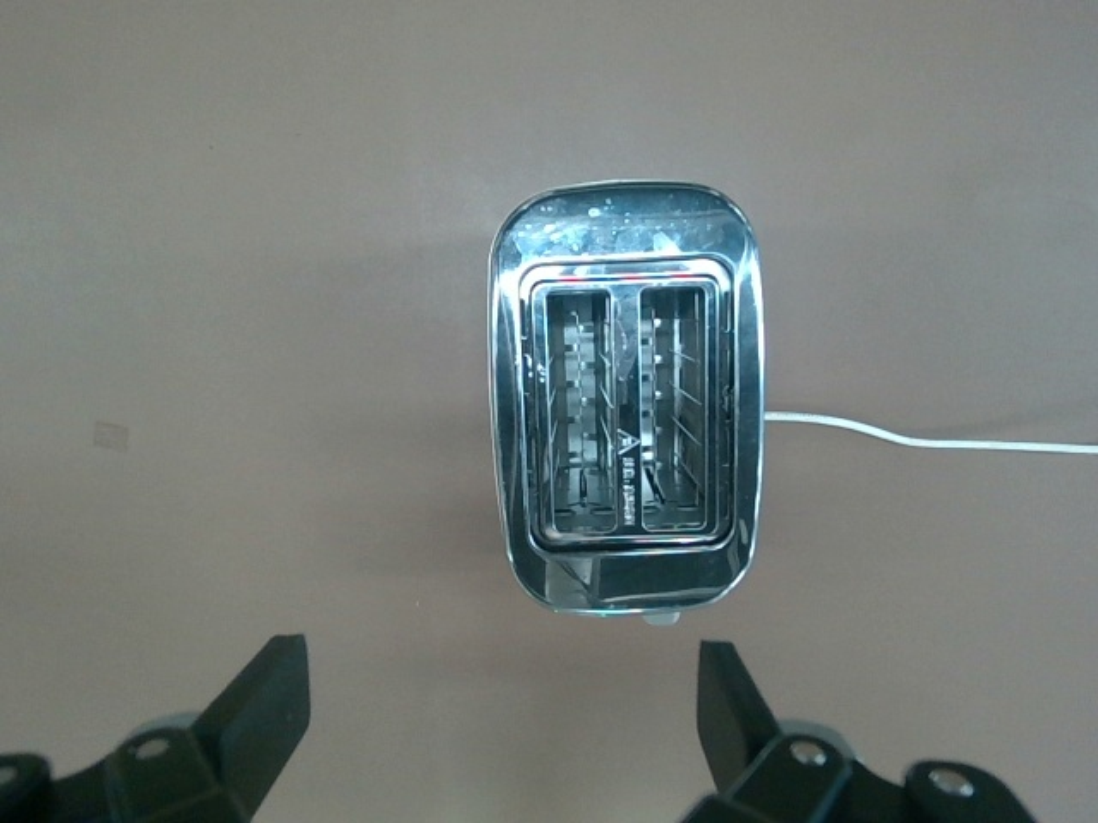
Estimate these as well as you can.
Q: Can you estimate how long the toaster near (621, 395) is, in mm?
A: approx. 247 mm
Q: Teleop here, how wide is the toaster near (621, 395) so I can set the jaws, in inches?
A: approx. 6.1 in
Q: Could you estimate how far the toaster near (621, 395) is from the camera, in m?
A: approx. 0.377 m
